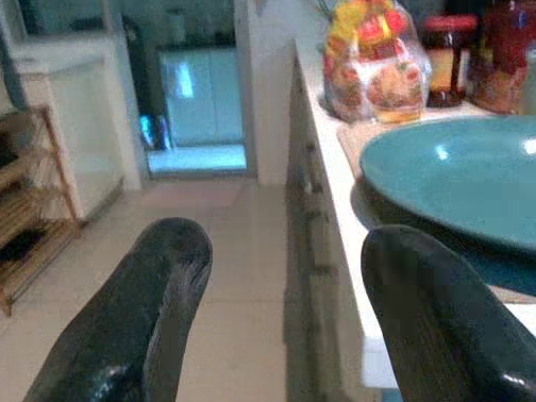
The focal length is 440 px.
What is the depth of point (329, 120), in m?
0.528
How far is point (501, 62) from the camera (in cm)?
49.3
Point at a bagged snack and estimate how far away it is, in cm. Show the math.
Position in the image: (378, 67)
Endpoints: (324, 56), (425, 56)
Size in the image = 425 - 324 = 101 px
Actual size ≈ 11.8 cm
Depth = focal length × actual size / size in the image = 440 × 11.8 / 101 = 51.4 cm
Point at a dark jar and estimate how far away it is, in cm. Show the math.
Position in the image: (449, 35)
Endpoints: (449, 16), (449, 106)
Size in the image = 106 - 16 = 90 px
Actual size ≈ 10.9 cm
Depth = focal length × actual size / size in the image = 440 × 10.9 / 90 = 53.3 cm
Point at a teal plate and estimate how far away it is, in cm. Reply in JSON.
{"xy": [503, 181], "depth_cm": 31.3}
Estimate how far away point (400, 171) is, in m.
0.322
